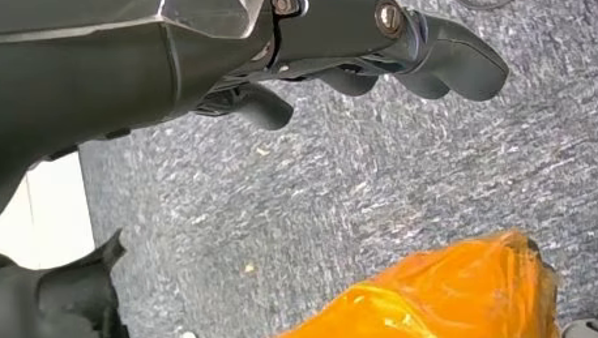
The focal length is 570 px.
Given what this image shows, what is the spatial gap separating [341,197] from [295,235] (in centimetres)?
12.4

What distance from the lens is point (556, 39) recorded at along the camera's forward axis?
610 millimetres

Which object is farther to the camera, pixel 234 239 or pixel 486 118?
pixel 234 239

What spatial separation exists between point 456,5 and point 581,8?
0.16 meters

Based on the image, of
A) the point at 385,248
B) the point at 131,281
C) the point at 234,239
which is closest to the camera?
the point at 385,248

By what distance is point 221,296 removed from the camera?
1092 millimetres

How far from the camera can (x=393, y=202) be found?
77.9cm

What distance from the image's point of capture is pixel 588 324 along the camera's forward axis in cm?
56.5

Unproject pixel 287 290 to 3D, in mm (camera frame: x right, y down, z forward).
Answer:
(-18, 206, 948)

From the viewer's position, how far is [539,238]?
24.35 inches

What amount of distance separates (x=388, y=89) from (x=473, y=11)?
156mm

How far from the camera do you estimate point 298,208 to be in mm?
929

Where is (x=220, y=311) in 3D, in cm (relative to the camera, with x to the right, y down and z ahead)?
(-15.2, 27.8, 109.8)

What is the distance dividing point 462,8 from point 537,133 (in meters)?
0.19

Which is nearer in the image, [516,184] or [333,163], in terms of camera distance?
[516,184]

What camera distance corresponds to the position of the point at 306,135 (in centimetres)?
91.3

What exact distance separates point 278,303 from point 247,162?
25.6cm

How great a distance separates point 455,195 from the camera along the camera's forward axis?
704 millimetres

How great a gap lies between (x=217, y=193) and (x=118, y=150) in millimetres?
417

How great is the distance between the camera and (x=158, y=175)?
1.26 meters

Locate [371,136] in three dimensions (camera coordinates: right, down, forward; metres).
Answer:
(0.105, -0.046, 0.810)

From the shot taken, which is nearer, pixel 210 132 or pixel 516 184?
pixel 516 184

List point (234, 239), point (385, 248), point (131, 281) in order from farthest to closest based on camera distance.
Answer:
1. point (131, 281)
2. point (234, 239)
3. point (385, 248)
